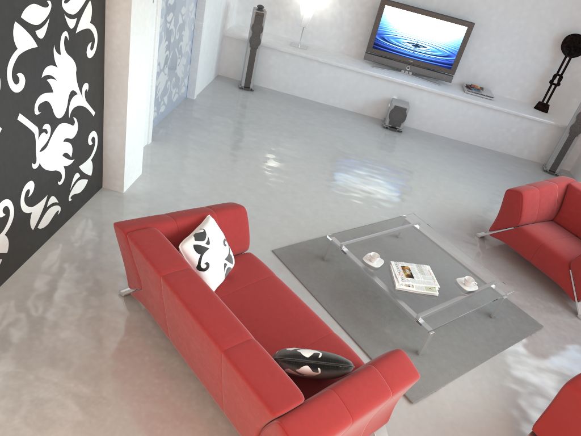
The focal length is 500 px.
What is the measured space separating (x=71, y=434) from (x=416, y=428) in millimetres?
2015

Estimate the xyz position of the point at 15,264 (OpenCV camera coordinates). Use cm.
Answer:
(-190, 32, 347)

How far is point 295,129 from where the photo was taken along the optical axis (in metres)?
6.59

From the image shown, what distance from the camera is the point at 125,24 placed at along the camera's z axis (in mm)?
3757

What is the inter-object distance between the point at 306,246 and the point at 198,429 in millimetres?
2008

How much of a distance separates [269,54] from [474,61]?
3.07 m

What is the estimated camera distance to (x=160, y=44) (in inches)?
206

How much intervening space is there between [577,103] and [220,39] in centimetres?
543

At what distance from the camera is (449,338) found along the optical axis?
12.8ft

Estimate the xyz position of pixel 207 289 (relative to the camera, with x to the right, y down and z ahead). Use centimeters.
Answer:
(-45, 39, 271)

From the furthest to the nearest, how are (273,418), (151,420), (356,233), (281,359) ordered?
1. (356,233)
2. (151,420)
3. (281,359)
4. (273,418)

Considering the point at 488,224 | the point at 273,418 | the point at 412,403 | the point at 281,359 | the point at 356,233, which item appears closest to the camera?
the point at 273,418

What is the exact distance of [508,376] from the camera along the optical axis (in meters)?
3.71

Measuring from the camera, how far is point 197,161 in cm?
533

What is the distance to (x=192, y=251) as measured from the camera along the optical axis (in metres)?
3.05

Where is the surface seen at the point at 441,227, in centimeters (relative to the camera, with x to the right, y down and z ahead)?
(159, 10, 530)

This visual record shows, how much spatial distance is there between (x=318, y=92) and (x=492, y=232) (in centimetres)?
357

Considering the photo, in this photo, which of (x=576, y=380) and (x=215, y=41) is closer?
(x=576, y=380)

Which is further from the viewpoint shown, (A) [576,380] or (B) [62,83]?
(B) [62,83]

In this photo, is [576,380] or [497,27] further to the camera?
[497,27]

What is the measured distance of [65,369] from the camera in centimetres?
296

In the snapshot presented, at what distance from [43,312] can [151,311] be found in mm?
729

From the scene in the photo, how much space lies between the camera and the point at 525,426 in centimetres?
336
